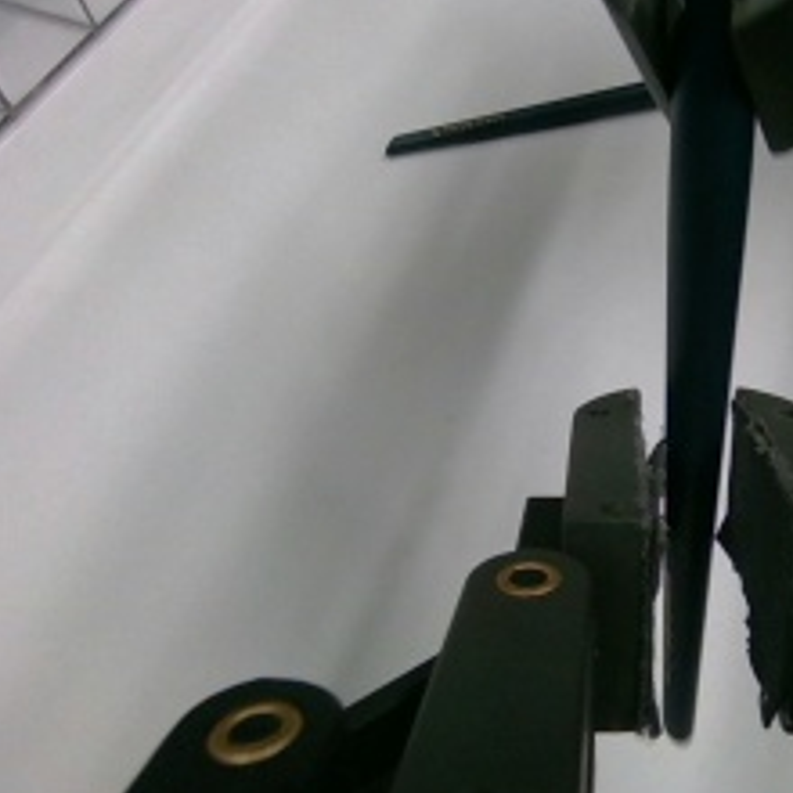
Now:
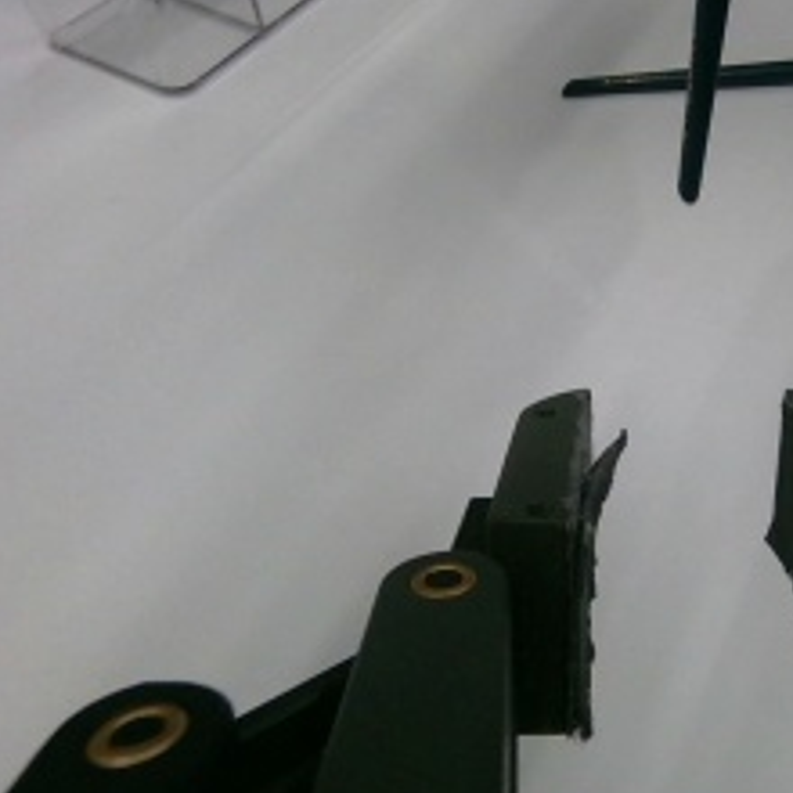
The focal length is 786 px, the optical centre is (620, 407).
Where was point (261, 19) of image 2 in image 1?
[5, 99]
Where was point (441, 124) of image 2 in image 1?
[245, 211]
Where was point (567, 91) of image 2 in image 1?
[391, 150]
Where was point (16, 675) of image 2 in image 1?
out of view
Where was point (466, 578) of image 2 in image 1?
on the gripper
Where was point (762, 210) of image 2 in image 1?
[626, 275]
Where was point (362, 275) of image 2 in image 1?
[165, 427]
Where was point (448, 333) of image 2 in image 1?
[275, 487]
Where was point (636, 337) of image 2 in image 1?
[494, 458]
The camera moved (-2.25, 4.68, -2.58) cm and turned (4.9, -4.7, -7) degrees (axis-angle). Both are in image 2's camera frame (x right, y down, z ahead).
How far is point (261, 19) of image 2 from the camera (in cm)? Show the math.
Same point in image 1: (5, 99)
Lens distortion: too large to triangulate
Estimated depth ≈ 27.3 cm
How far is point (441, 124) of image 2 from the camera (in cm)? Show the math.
Same point in image 1: (245, 211)
Lens distortion: small
Corrected for the turn = (245, 211) rotated by (-4.9, 4.7, 7) degrees = (348, 248)
Shift in y = 248 - 124 = 124 px
Pixels from centre = 248 - 407 = -159 px
Depth = (focal length * move down - pixels from centre * move ahead) / shift = (786 * 4.68 - (-159) * (-2.58)) / 124 = (3678.48 - 410.22) / 124 = 3268.26 / 124 = 26.4 cm
